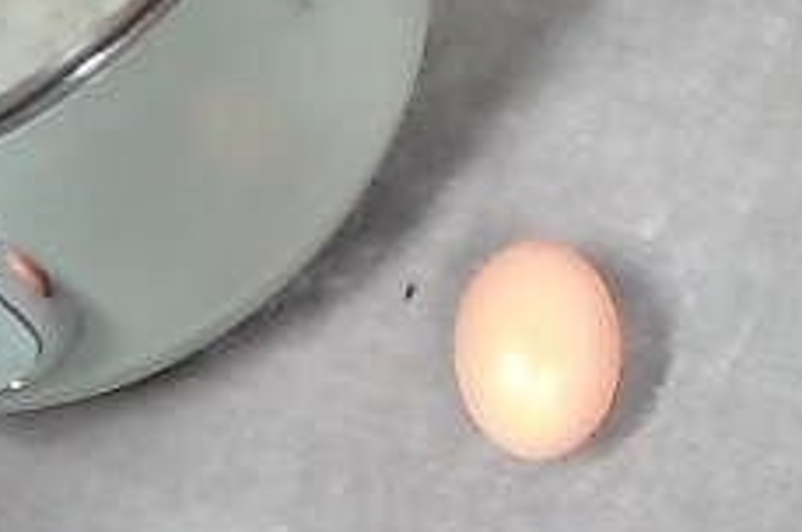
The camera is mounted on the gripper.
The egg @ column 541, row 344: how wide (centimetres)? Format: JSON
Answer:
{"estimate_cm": 4.3}
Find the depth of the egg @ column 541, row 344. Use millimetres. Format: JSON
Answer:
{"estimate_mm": 391}
